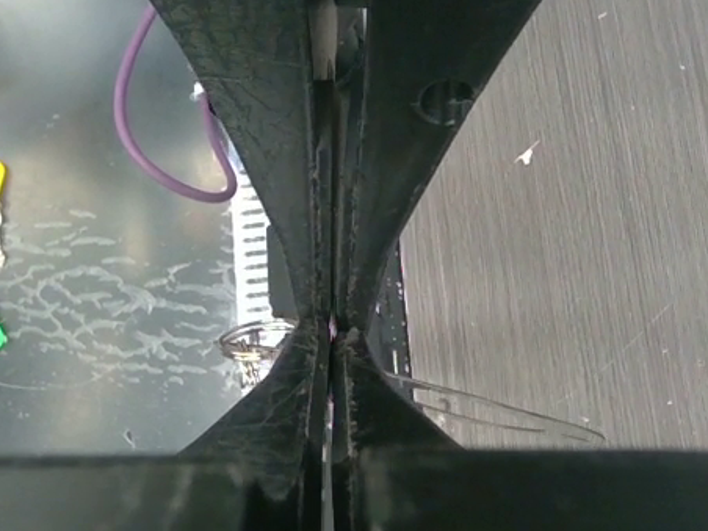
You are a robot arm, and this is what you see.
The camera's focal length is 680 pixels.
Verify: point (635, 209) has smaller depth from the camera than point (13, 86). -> yes
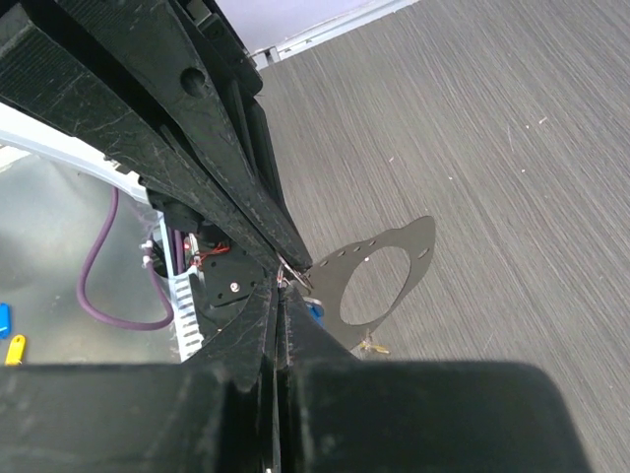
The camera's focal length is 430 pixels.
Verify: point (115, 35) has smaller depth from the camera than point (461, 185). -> yes
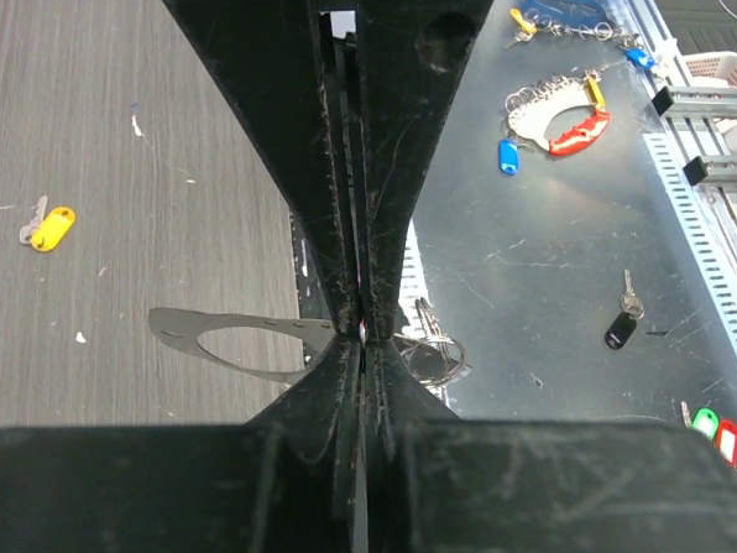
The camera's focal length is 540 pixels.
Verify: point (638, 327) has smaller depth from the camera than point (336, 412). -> no
